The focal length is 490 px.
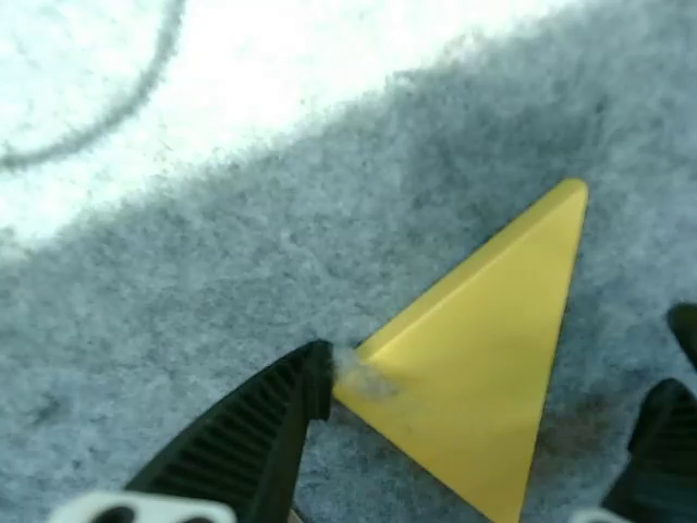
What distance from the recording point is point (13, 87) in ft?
0.32

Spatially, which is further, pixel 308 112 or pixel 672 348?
pixel 672 348

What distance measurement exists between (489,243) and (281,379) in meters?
0.05

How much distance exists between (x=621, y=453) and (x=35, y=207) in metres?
0.16

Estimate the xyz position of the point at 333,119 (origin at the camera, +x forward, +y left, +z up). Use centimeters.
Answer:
(9.7, 0.5, 2.8)

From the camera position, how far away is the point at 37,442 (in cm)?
13.4

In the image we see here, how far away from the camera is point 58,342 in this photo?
12.0 centimetres

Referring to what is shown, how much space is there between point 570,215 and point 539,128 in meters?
0.02

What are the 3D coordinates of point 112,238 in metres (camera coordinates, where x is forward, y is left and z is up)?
(0.108, 0.055, 0.005)

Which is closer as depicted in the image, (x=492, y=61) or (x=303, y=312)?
(x=492, y=61)

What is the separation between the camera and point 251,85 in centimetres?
9.5

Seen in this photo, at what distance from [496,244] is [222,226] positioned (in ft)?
0.19

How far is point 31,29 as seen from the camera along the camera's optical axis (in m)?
0.09

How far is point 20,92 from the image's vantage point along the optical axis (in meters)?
0.10

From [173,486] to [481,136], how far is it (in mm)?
83

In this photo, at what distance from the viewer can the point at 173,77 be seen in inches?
3.73

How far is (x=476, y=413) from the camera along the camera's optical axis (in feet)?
0.37

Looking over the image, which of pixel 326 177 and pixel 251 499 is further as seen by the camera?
pixel 326 177

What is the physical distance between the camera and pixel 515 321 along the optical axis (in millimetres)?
103

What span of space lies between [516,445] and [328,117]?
0.09 meters

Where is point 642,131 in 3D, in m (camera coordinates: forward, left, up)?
(0.096, -0.055, 0.025)
